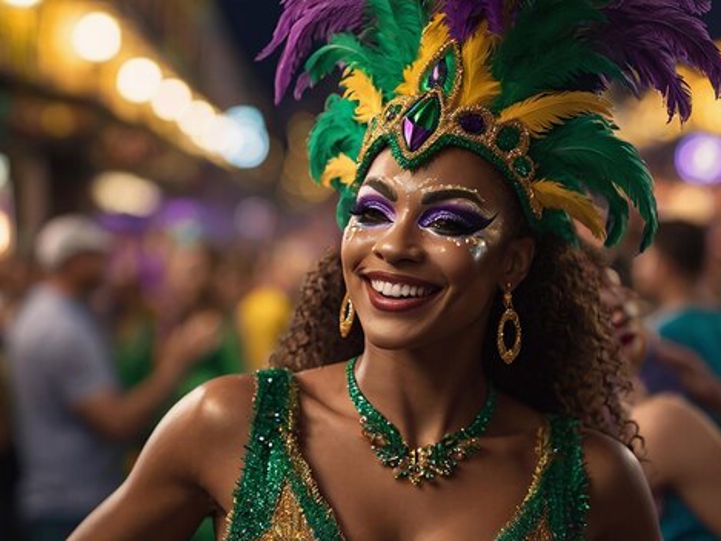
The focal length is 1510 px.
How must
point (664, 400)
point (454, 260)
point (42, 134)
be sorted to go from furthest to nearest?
1. point (42, 134)
2. point (664, 400)
3. point (454, 260)

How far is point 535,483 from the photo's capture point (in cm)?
317

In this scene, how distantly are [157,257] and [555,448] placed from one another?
22.3 metres

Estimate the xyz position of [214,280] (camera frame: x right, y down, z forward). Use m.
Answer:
(-0.97, 0.07, 10.03)

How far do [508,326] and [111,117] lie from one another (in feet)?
59.5

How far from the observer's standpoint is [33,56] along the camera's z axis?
15.6 m

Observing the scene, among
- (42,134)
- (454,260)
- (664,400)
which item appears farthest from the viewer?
(42,134)

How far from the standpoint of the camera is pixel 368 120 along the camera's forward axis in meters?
3.27

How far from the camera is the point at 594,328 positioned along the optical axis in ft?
11.5

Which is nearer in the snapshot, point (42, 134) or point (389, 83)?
point (389, 83)

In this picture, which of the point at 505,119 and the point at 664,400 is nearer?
the point at 505,119

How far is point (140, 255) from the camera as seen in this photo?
83.4 feet

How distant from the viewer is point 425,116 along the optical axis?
3134 millimetres

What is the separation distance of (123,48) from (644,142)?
4354 centimetres

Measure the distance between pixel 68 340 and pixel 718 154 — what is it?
40.7m

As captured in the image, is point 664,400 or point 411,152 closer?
point 411,152

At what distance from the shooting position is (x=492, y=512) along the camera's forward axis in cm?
312

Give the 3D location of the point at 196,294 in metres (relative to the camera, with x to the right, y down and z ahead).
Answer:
(-1.05, 0.15, 9.62)

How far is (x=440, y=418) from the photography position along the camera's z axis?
10.6ft

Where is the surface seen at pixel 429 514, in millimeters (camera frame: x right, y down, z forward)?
(142, 499, 3099)

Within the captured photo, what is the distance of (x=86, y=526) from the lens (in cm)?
314

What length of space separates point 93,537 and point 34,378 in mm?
3729

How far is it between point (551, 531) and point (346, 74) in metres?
1.09
